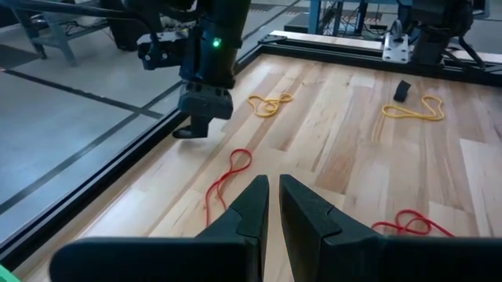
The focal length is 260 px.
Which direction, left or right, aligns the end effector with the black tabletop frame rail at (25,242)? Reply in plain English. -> In the photo, the black tabletop frame rail at (25,242) is found to the left of the gripper.
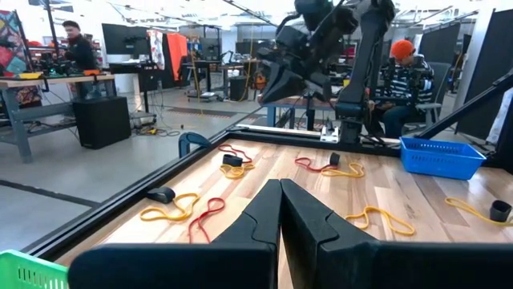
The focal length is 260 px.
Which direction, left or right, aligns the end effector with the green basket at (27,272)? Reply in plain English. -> In the photo, the green basket at (27,272) is found to the left of the gripper.
